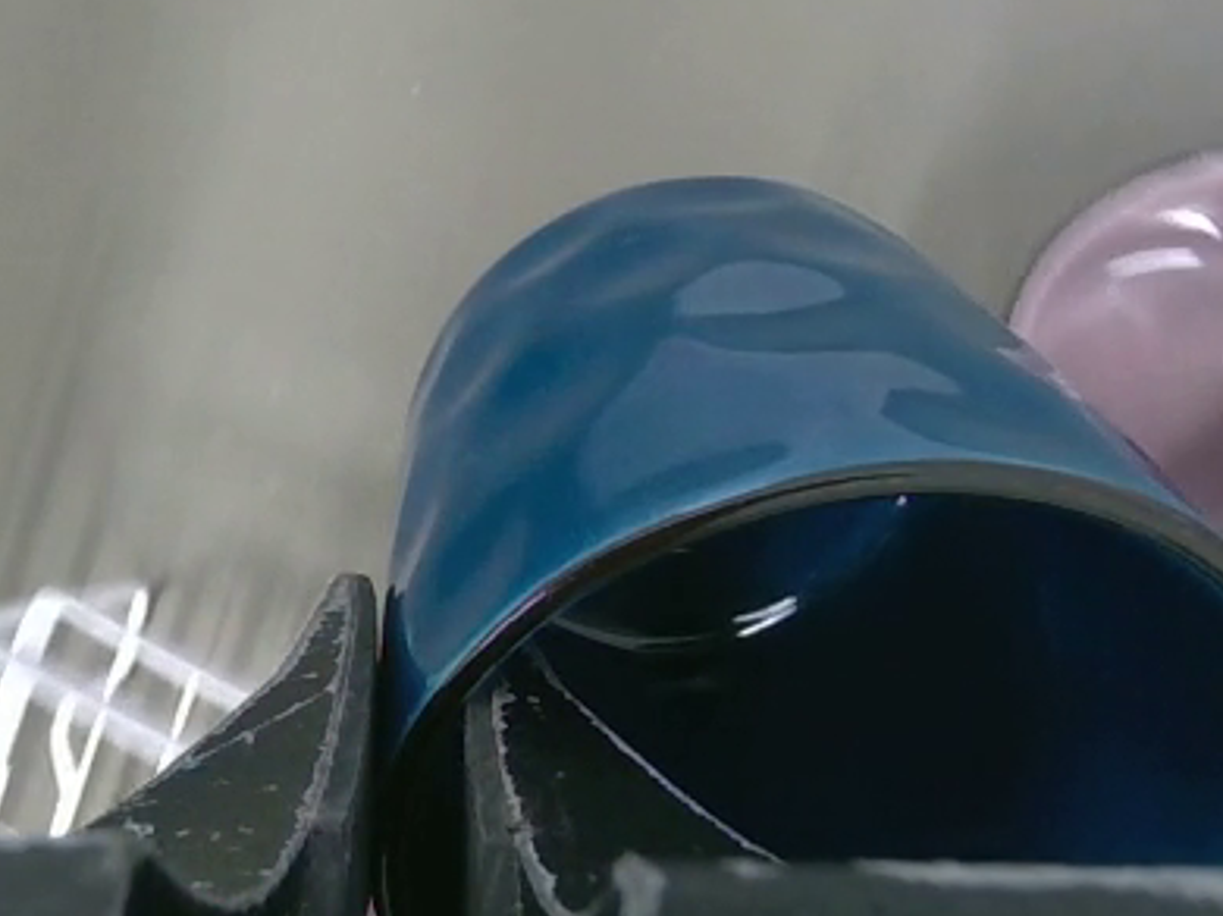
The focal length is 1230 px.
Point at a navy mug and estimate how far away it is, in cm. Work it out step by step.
Pixel: (741, 475)
Endpoints: (384, 635), (1167, 489)
Size in pixels = √((1167 − 384)² + (635 − 489)²) = 796 px
Actual size ≈ 7.0 cm
Distance from the camera = focal length × actual size ÷ size in pixels = 1230 × 7.0 ÷ 796 = 10.8 cm
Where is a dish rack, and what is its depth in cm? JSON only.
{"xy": [23, 716], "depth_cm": 43.8}
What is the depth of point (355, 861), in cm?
7.0
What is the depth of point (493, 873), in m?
0.07
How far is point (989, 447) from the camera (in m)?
0.10
